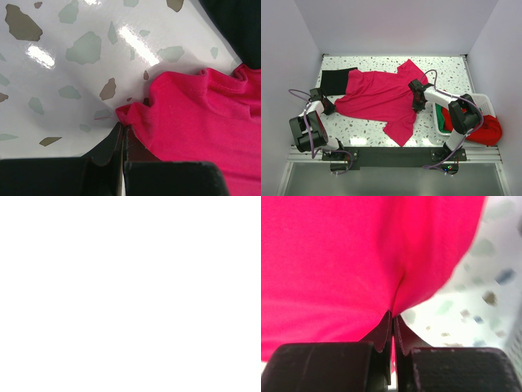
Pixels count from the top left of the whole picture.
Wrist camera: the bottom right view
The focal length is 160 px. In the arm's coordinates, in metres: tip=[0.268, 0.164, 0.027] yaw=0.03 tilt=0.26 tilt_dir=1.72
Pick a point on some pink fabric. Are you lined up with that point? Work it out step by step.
Pink fabric: pixel (343, 257)
Going straight down, the gripper lands at: (393, 306)
Gap right in the picture ~ -0.041 m
Gap up in the picture ~ 0.051 m
Picture right, in the arm's axes = (cos(yaw), sin(yaw)) = (cos(0.03), sin(0.03)) = (1.000, 0.030)
Picture up, in the arm's axes = (-sin(yaw), cos(yaw)) = (-0.030, 1.000)
Move = gap right * picture right + gap up * picture up = -0.041 * (1.000, 0.030) + 0.051 * (-0.030, 1.000) = (-0.043, 0.050) m
New position = tip + move = (0.268, 0.164) + (-0.043, 0.050) = (0.225, 0.214) m
Length of the move = sqrt((-0.043)**2 + 0.050**2) = 0.066 m
Lined up (within 0.02 m)? 0.066 >= 0.02, so no
